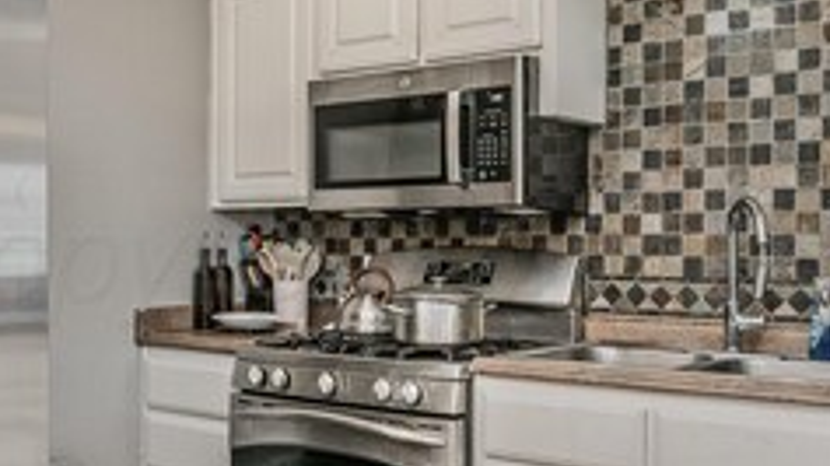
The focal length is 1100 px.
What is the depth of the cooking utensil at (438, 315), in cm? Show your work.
Endpoints: (391, 319), (485, 319)
Actual size ≈ 24.7 cm
Size in pixels = 485 - 391 = 94 px
Distance from the camera = focal length · actual size / size in pixels = 1100 · 24.7 / 94 = 289.0 cm
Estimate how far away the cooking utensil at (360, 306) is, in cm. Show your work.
Endpoints: (364, 266), (364, 338)
Actual size ≈ 19.8 cm
Size in pixels = 338 - 266 = 72 px
Distance from the camera = focal length · actual size / size in pixels = 1100 · 19.8 / 72 = 302.5 cm
